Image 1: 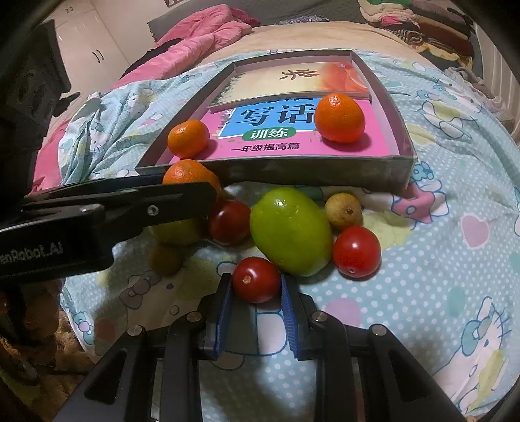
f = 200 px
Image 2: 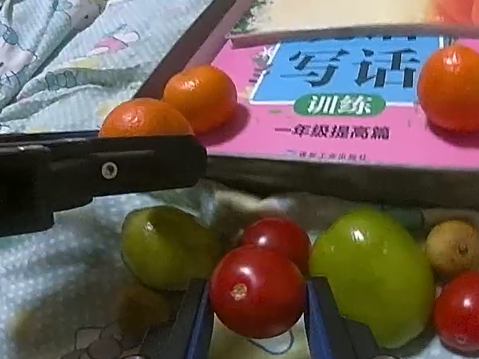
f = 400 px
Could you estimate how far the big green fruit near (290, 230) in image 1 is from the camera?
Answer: about 9.9 cm
